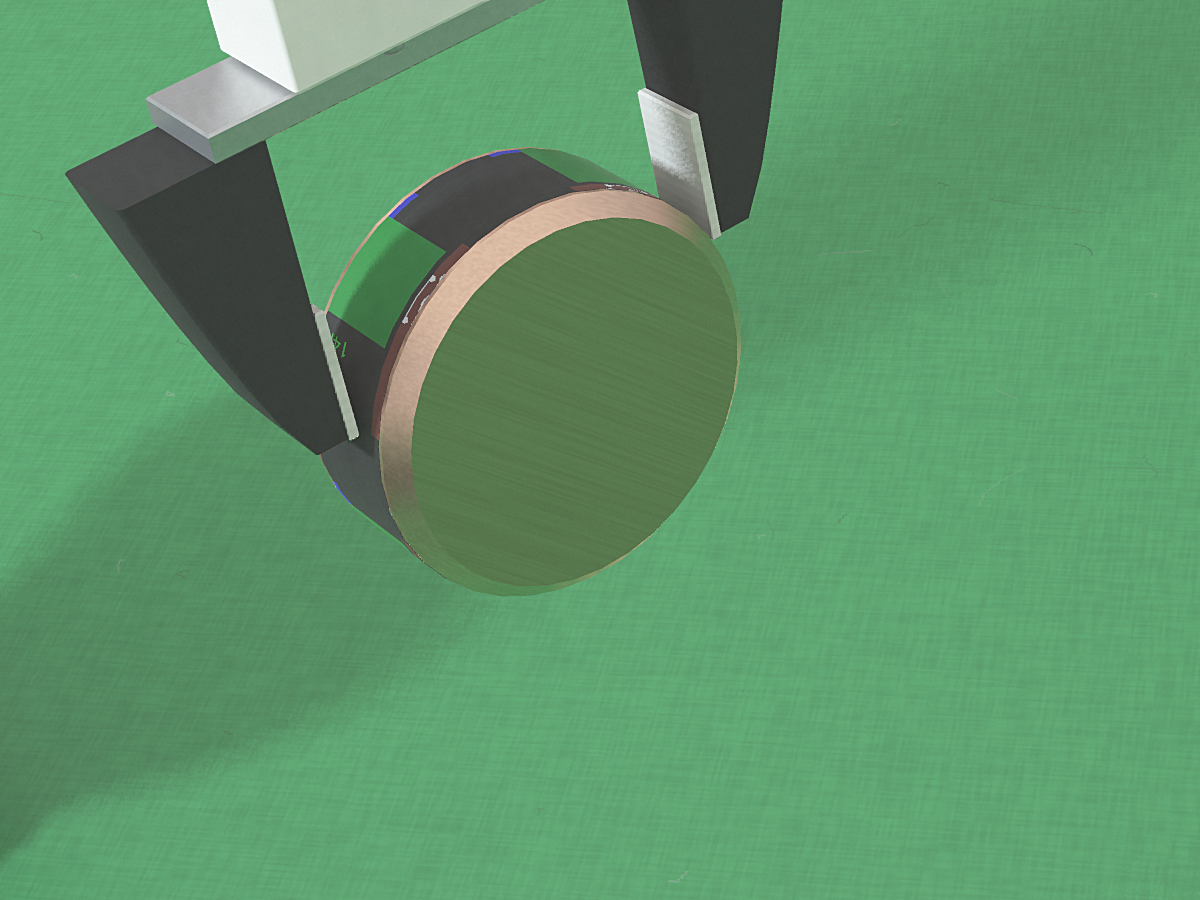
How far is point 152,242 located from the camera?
20.89 inches

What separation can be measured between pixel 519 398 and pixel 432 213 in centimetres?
3.9

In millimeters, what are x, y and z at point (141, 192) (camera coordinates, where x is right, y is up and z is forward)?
(-79, 44, 528)

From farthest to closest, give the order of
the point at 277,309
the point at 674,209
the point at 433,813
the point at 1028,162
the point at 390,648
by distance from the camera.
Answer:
1. the point at 1028,162
2. the point at 390,648
3. the point at 433,813
4. the point at 674,209
5. the point at 277,309

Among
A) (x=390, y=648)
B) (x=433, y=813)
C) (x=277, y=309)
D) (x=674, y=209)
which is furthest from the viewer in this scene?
(x=390, y=648)

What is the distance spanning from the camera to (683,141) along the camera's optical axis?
600 millimetres

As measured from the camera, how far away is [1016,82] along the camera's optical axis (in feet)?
3.497

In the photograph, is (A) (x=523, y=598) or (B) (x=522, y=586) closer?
(B) (x=522, y=586)

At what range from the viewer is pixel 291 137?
43.43 inches

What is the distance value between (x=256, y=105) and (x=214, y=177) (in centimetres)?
1.5

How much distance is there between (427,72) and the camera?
1128mm

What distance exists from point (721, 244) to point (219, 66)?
1.551 feet

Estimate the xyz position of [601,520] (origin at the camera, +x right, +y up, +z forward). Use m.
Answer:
(0.000, -0.014, 0.609)

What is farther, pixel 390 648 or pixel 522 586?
pixel 390 648

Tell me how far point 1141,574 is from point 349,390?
1.099ft

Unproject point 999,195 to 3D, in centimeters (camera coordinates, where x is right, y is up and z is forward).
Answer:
(13.2, 8.4, 101.0)

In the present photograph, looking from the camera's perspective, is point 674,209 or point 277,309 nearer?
point 277,309

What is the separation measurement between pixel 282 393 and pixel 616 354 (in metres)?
0.070

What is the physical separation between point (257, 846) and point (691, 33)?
0.309 m

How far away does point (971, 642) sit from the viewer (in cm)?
83.4

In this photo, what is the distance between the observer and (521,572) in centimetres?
60.2

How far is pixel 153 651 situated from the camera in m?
0.879

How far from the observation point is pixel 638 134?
1072mm
